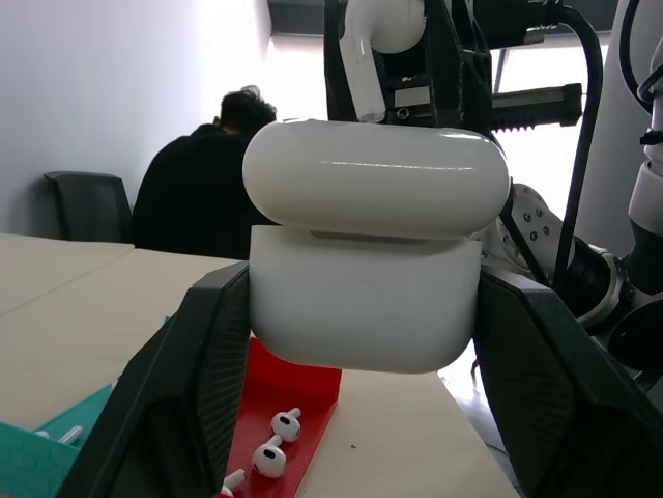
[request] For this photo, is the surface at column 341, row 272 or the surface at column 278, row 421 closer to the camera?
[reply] The surface at column 341, row 272
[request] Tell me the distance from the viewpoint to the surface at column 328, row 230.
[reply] 8.3 cm
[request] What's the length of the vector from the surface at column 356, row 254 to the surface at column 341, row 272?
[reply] 0.5 cm
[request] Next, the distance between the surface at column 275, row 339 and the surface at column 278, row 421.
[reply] 18.8 cm
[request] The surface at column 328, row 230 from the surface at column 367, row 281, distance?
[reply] 1.3 cm
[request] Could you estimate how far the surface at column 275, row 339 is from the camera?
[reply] 9.0 cm
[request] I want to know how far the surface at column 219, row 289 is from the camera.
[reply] 7.9 cm
